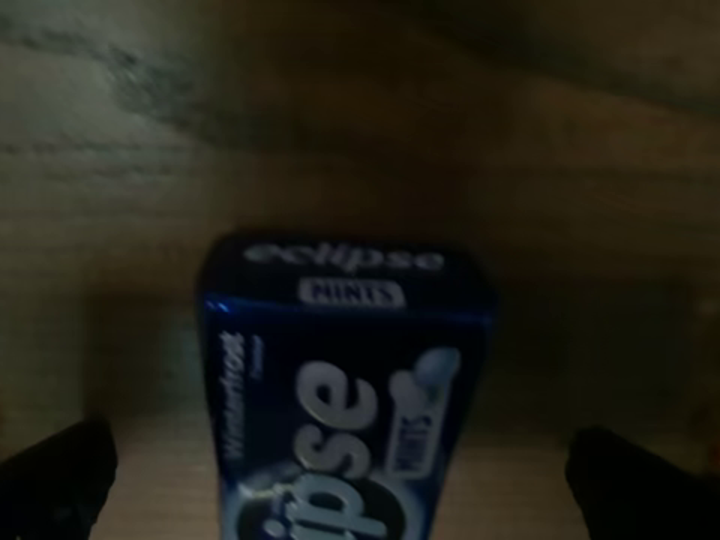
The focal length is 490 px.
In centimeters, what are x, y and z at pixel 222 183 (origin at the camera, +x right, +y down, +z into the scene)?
(-2.1, -1.3, 7.6)

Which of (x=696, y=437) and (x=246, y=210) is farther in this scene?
(x=696, y=437)

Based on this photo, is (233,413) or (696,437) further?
(696,437)

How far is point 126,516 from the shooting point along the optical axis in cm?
10.5

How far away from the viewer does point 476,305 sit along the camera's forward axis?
65 mm

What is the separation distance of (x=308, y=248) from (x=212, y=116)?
0.079 ft

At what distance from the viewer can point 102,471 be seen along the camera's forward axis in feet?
0.299

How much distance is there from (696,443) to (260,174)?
0.108 metres

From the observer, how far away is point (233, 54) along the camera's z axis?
0.224 feet

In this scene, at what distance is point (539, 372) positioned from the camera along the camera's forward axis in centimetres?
9.6

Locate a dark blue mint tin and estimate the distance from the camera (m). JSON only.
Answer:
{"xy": [347, 405], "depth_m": 0.067}

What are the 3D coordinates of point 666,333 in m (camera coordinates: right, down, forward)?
(0.058, 0.012, 0.095)

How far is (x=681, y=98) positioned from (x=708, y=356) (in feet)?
0.171

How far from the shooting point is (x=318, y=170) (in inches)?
2.99

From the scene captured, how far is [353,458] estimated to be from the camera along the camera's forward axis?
0.071 metres

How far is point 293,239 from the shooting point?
8.0 cm

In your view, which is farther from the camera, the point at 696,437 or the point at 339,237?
the point at 696,437

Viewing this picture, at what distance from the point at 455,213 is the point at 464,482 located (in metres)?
0.063
